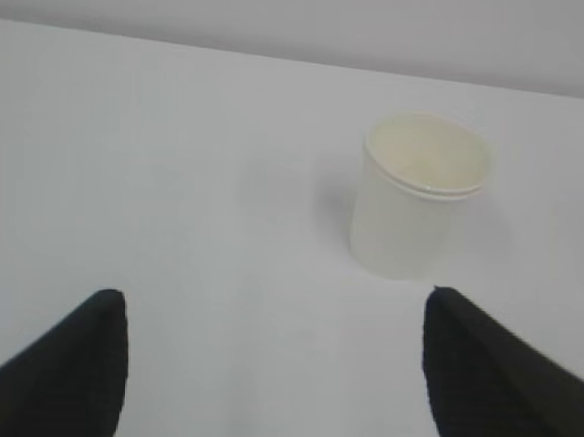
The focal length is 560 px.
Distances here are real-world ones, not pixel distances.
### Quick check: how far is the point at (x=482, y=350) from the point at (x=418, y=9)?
~48.0 cm

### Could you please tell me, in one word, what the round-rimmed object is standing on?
Table

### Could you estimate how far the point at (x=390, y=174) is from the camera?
~28.6 cm

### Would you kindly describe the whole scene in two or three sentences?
A single white, cup-like object with a rounded rim stands on a plain, pale table. Two dark gripper fingers reach in from the bottom left and bottom right corners. The rest of the surface is empty, and its far edge runs across the top of the view.

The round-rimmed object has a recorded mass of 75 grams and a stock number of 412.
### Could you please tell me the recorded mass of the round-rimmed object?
Its recorded mass is 75 grams.

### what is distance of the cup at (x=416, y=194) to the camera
~28.7 cm

